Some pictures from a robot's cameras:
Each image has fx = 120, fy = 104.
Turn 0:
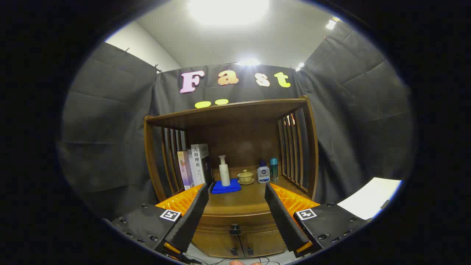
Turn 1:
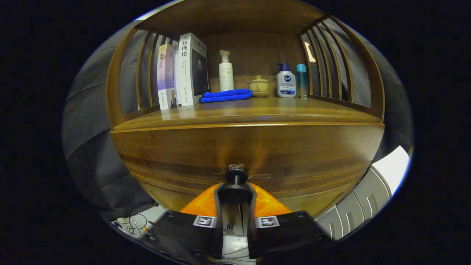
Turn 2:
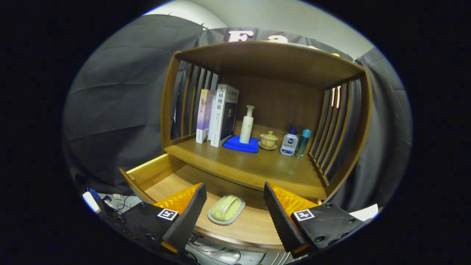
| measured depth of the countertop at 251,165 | 0.357 meters |
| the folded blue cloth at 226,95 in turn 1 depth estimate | 0.290 meters |
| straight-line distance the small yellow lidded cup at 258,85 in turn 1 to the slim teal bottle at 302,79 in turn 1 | 0.152 meters |
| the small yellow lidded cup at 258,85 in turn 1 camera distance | 0.329 meters |
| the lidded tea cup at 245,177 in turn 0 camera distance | 0.551 meters |
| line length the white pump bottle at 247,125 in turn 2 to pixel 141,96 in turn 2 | 0.810 meters |
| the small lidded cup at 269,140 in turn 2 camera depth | 0.477 meters |
